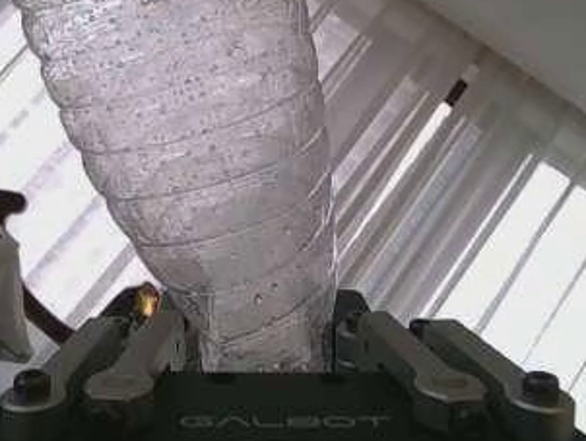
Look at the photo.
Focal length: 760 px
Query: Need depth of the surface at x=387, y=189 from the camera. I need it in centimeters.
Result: 270.9
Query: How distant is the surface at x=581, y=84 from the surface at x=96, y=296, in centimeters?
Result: 172.0
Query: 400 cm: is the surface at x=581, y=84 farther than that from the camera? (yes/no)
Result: no
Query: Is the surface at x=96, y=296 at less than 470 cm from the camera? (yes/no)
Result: yes
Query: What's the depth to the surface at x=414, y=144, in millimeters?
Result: 2746
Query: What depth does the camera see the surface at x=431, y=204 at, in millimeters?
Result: 2722
